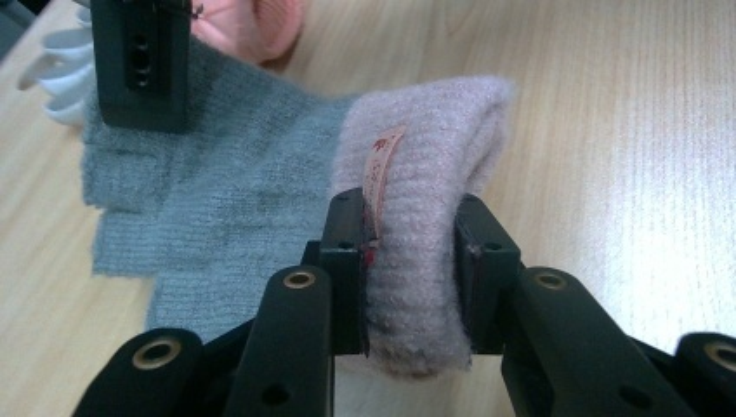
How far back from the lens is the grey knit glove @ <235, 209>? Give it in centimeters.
14 cm.
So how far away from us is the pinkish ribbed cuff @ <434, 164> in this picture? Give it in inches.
4 in.
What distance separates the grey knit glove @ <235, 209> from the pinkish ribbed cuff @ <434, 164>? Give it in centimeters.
8 cm.
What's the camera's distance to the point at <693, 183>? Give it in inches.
5 in.
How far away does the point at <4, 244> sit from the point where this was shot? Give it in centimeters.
25 cm.
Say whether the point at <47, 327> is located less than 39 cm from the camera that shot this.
Yes.
